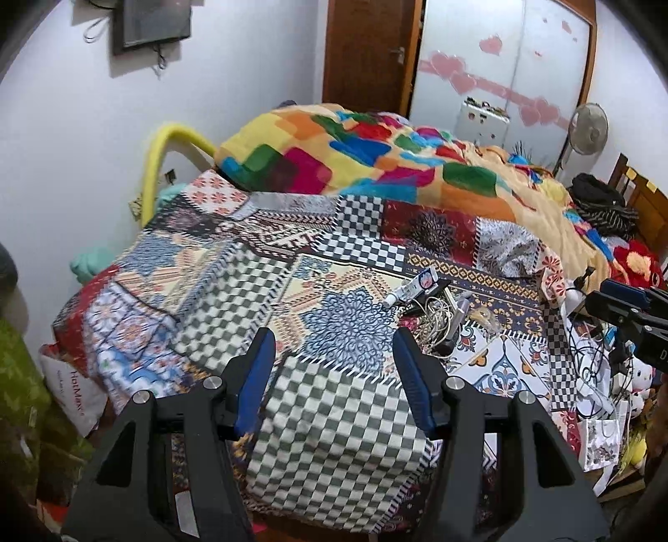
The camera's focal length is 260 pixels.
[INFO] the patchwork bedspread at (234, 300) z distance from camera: 35.3 centimeters
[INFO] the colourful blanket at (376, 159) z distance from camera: 63.8 centimeters
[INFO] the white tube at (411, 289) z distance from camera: 36.3 centimeters
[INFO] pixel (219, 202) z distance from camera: 60.0 centimeters
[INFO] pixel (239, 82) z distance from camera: 123.4 centimeters
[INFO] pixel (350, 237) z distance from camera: 45.4 centimeters
